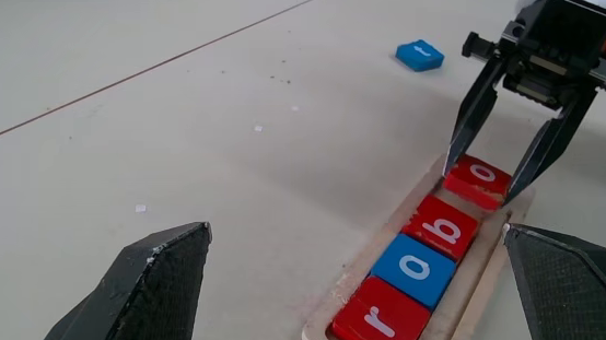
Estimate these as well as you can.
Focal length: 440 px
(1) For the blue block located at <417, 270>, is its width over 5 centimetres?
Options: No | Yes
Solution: No
